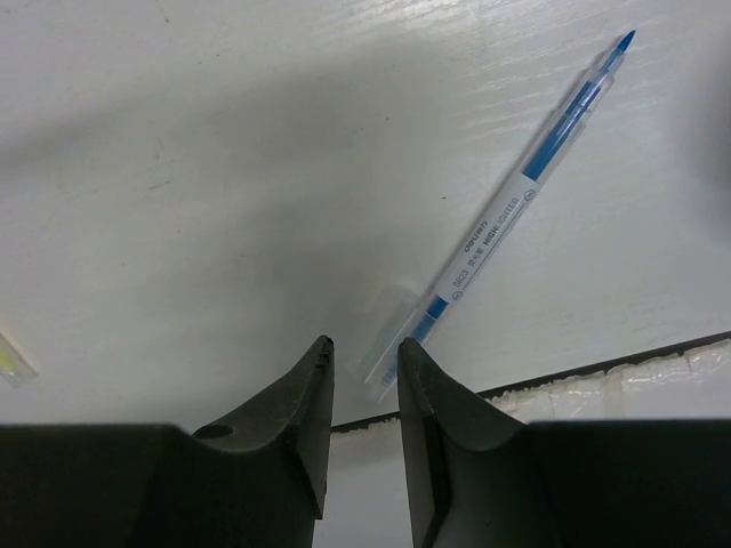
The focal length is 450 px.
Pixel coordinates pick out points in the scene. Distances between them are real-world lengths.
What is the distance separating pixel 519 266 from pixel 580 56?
6.6 cm

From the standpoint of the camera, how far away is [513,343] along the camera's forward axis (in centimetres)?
16.8

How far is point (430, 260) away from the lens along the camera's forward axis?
155 mm

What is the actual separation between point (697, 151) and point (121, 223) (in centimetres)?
18.8

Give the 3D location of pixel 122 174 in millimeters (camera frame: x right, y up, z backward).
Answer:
(-82, 34, -147)

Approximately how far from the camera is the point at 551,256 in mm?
152

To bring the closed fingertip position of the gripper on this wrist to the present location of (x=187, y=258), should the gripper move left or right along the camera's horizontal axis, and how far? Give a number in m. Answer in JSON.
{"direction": "left", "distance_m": 0.063}

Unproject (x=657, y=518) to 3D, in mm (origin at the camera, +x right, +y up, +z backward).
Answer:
(19, -16, -30)

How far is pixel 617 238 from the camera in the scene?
0.487 ft

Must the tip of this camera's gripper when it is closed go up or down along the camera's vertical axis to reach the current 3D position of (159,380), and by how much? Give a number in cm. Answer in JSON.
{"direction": "down", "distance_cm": 1.9}

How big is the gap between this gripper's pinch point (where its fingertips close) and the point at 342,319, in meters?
0.02

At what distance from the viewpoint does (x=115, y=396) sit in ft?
0.62

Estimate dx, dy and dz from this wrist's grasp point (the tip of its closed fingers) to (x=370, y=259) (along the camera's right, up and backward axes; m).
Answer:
(0.002, 0.029, -0.008)

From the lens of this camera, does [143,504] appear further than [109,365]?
No

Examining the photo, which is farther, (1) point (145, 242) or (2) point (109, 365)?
(2) point (109, 365)

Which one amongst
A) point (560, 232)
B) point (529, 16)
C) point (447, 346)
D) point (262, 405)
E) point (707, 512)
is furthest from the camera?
point (447, 346)

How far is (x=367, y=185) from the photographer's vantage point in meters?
0.14

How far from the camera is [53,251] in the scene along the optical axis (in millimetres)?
161

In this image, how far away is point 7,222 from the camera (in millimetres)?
157

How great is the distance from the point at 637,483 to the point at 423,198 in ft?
0.40

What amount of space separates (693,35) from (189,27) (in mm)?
142

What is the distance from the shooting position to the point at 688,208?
143mm

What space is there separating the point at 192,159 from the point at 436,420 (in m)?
0.11

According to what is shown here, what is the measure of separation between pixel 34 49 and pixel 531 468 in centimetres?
17.0

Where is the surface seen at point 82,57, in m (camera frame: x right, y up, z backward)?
(-0.086, 0.066, -0.133)

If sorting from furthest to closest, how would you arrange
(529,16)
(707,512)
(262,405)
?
(529,16)
(262,405)
(707,512)
